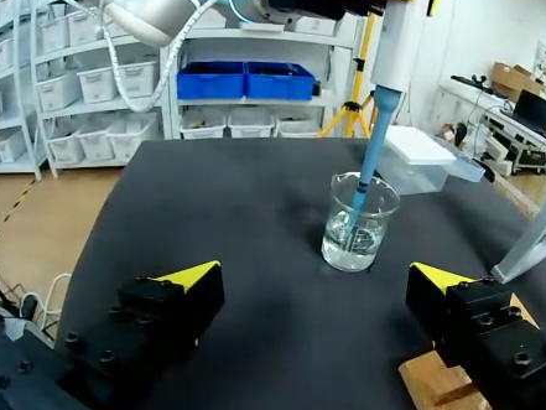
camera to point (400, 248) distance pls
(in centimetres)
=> 27.5
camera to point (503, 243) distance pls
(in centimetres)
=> 26.5
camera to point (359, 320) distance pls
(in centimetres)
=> 20.8
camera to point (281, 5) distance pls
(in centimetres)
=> 21.9
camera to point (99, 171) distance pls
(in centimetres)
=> 172.6
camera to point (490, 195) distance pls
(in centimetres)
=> 36.1
